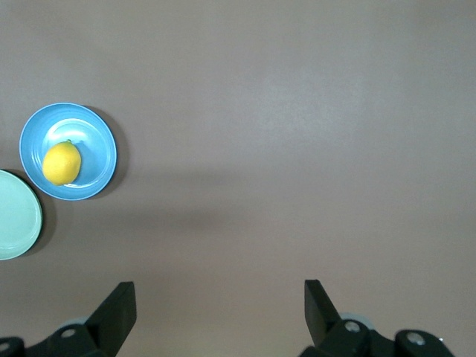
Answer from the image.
The breadth of the blue plate seen at (60, 122) is about twenty centimetres.
